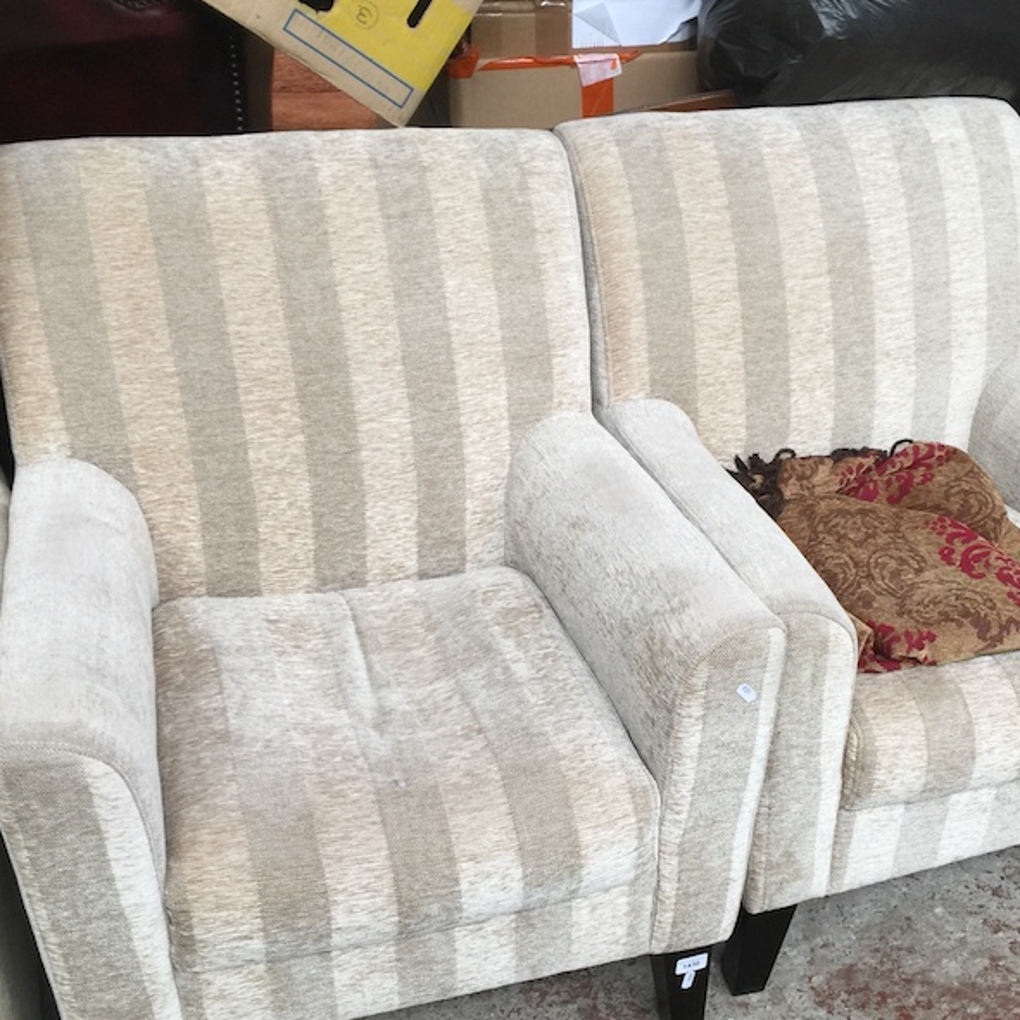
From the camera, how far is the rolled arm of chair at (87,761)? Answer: 1.845 meters.
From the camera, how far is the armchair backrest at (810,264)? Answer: 2.573 meters.
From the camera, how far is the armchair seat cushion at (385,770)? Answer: 2.091 meters.
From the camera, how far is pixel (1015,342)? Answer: 2.744 meters.
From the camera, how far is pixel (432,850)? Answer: 2.025 meters.
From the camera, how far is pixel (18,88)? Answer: 2.386 meters.
